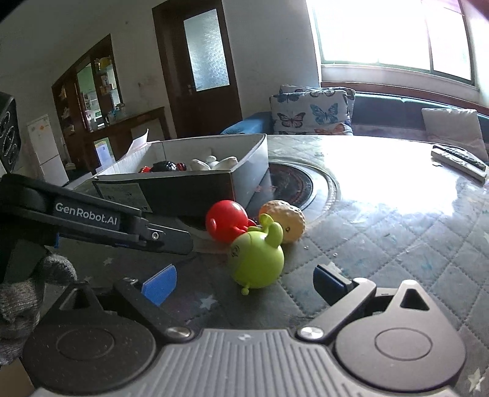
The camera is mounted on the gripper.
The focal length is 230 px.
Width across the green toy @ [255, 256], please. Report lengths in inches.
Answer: 2.1 in
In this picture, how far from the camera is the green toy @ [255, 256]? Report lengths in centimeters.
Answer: 17.1 cm
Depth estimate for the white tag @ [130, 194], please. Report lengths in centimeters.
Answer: 33.0 cm
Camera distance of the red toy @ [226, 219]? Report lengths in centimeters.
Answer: 23.9 cm
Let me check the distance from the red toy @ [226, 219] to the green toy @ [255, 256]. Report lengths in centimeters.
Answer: 7.8 cm
